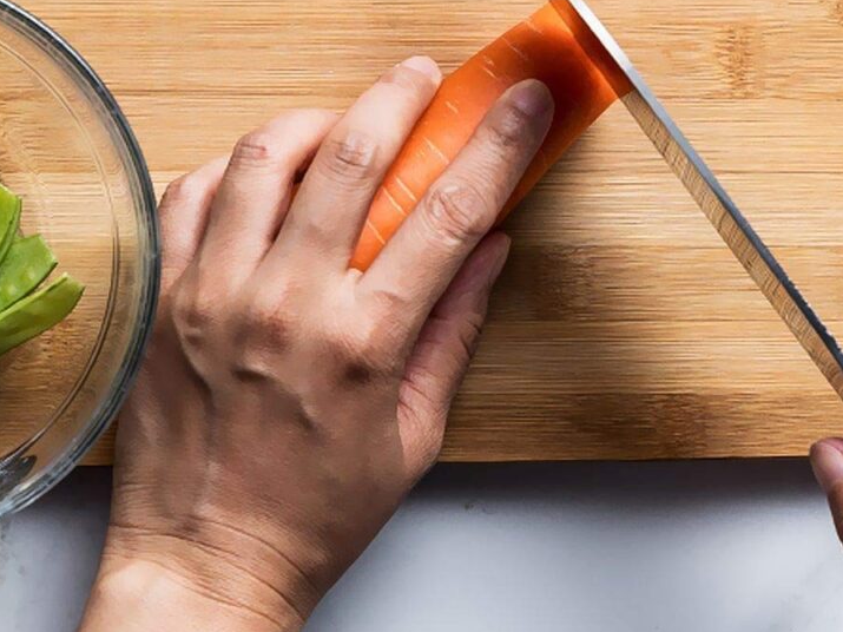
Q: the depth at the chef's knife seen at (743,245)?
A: 24.6 in
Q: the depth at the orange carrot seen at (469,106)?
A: 25.4 in
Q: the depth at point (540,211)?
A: 26.6 in
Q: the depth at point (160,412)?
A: 25.6 in
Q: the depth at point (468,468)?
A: 27.3 in
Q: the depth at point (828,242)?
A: 26.7 in
